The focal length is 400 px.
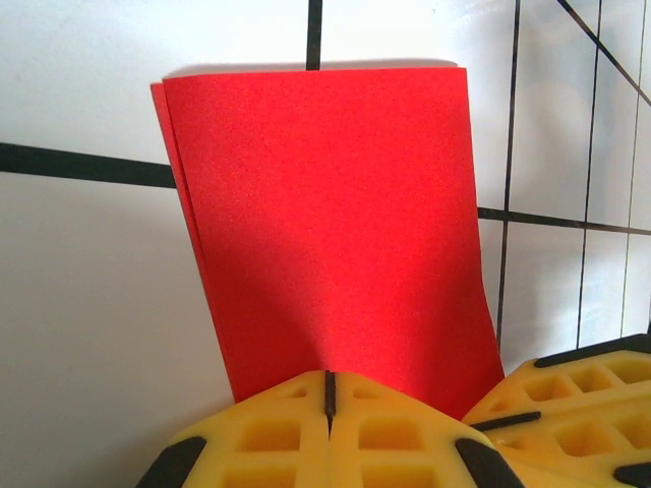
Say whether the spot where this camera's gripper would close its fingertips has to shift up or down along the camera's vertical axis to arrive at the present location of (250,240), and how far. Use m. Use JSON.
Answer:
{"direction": "up", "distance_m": 0.035}

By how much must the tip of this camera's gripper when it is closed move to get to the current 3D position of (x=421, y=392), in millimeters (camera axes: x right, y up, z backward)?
(28, -10, -28)

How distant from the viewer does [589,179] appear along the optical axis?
22.2 centimetres

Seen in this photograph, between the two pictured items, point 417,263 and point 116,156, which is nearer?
point 116,156

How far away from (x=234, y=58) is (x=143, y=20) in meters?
0.017

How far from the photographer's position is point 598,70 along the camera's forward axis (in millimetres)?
222

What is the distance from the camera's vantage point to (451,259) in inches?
5.03

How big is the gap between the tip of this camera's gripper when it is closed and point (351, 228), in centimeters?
3.9

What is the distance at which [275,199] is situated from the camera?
0.274 ft

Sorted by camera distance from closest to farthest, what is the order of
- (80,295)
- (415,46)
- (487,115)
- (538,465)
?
(80,295), (538,465), (415,46), (487,115)

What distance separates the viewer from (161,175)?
69 mm

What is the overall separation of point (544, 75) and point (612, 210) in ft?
0.440

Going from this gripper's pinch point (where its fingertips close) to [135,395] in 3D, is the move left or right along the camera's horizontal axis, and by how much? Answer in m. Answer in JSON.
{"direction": "left", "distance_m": 0.033}

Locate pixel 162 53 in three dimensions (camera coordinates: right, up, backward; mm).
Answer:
(-27, 33, -67)

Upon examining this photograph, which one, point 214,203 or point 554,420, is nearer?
point 214,203

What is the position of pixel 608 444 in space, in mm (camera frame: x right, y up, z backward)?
(66, -46, -92)

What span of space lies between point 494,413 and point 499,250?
6.5 cm

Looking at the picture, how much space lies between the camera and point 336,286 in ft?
0.315

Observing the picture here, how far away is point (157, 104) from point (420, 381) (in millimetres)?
102

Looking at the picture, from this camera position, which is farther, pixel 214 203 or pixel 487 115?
pixel 487 115

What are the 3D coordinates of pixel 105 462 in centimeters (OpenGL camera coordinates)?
(-3.6, -3.5, -6.5)

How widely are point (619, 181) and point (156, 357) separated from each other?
1.001 feet

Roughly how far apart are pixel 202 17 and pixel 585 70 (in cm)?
21.5

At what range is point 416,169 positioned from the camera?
11.3cm

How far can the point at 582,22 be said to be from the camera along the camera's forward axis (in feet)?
0.658

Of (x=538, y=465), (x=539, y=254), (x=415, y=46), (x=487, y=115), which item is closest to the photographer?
(x=538, y=465)

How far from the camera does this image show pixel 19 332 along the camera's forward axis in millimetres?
57
